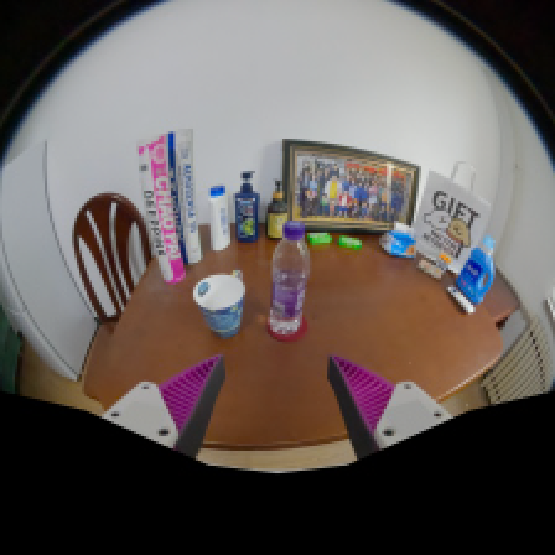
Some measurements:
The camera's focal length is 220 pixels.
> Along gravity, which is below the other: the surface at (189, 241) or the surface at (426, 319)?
The surface at (426, 319)
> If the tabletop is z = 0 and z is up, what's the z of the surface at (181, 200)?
About 7.9 inches
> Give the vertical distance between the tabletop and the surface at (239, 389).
About 0.0 inches
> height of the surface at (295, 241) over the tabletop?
About 8.4 inches
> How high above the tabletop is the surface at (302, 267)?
About 6.8 inches
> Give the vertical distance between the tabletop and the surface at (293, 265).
About 7.0 inches
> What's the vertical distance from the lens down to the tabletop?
About 14.3 inches
